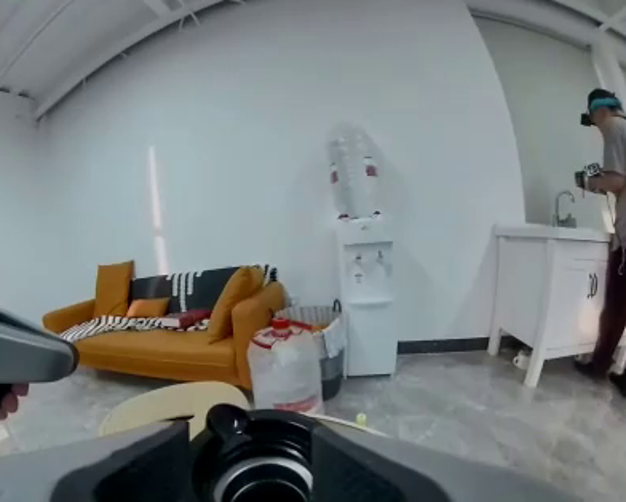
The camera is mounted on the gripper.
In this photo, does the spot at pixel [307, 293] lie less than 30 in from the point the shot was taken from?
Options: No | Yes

No

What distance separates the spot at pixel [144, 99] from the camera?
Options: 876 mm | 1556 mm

1556 mm

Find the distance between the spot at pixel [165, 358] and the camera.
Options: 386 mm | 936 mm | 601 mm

936 mm

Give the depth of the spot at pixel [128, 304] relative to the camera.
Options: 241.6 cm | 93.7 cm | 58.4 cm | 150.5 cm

150.5 cm

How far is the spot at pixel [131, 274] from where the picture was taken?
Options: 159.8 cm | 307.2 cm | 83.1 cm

159.8 cm

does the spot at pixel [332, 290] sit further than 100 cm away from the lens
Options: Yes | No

Yes

